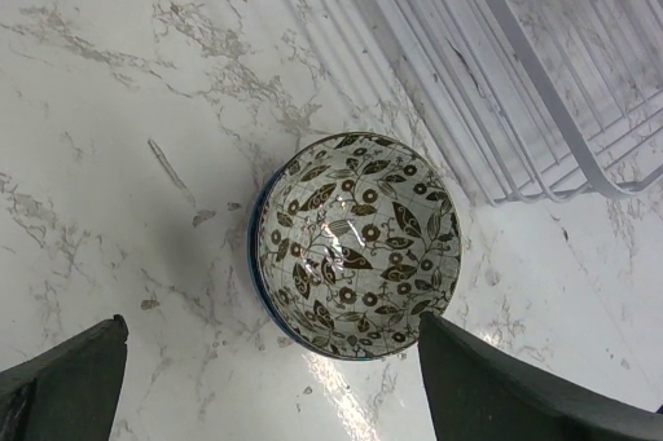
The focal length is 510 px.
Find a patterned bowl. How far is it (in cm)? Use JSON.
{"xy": [354, 228], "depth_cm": 30.7}
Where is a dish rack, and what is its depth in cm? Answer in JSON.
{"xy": [538, 62], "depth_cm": 25.7}
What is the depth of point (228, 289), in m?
0.309
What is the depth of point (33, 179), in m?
0.285
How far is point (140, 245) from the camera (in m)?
0.298
